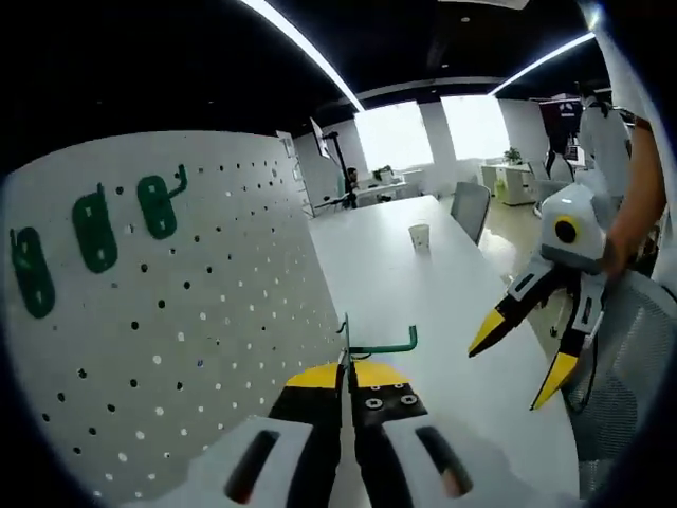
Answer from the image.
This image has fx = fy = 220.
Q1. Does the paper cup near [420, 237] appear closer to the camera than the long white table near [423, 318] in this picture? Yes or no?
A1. No

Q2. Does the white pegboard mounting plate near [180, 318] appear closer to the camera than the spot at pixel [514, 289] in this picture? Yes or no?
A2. Yes

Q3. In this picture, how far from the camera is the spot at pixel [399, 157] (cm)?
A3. 486.6

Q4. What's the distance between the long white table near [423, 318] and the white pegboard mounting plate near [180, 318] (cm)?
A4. 41.3

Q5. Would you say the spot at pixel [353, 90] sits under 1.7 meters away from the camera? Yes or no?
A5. No

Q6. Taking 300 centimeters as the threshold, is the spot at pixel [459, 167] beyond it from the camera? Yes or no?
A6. Yes

